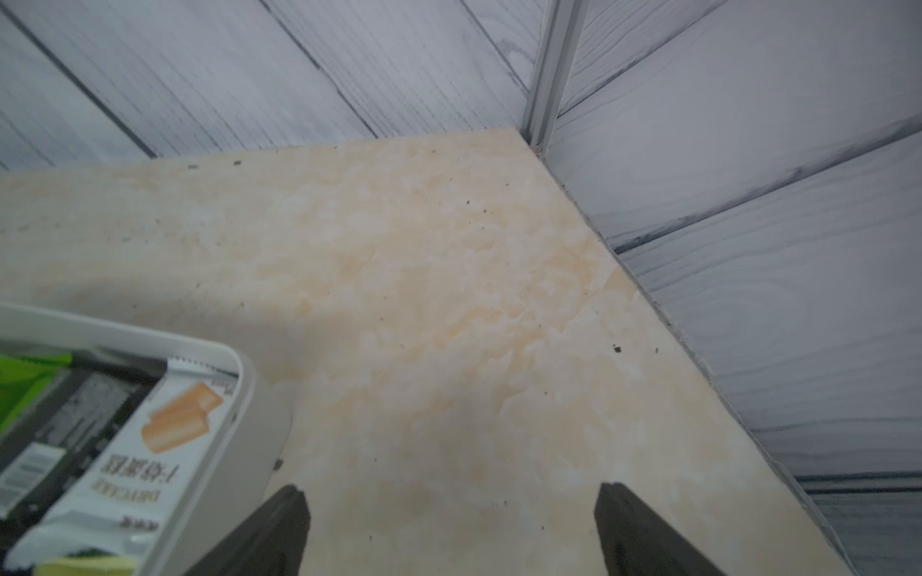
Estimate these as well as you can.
Prompt: Which way is the white packet at (151,438) from the fingertips, left or right, and how far?
Response: Left: 13.4 cm.

Prompt: What's the approach-axis offset to the white packet at (151,438) from the fingertips?
Response: 3.8 cm.

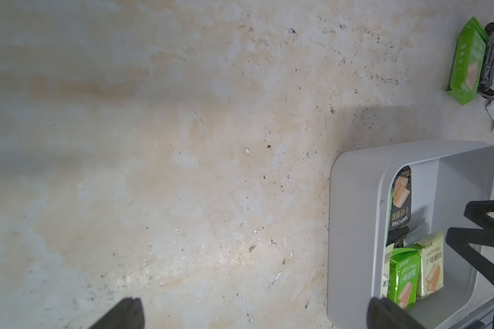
Prompt: Which way is the loose green packet at (465,64) from the fingertips, left or right, and how far?
Response: Right: 25.5 cm.

Prompt: What's the approach-axis offset to the loose green packet at (465,64) from the fingertips?
Response: 23.3 cm.

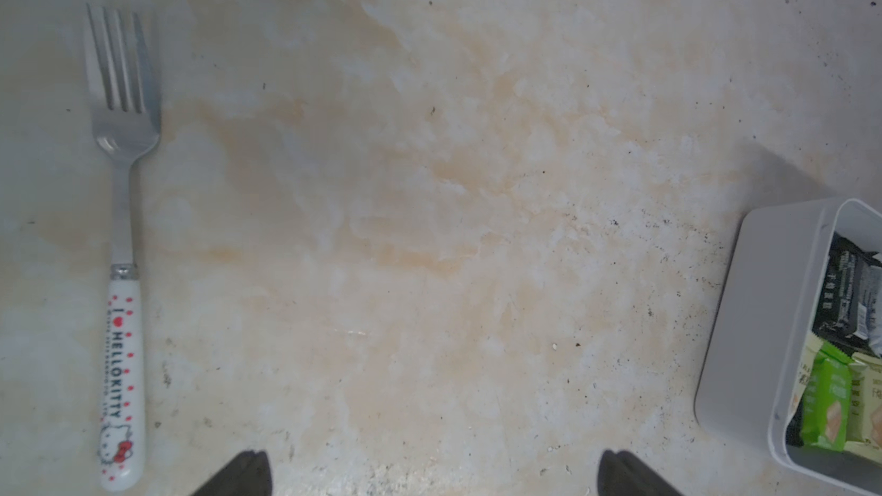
Prompt: Which way is the fork at (123,253) from the fingertips, left or right, and how far?
Response: Left: 12.4 cm.

Prompt: What's the approach-axis offset to the box at (747,319) from the fingertips?
Response: 16.1 cm.

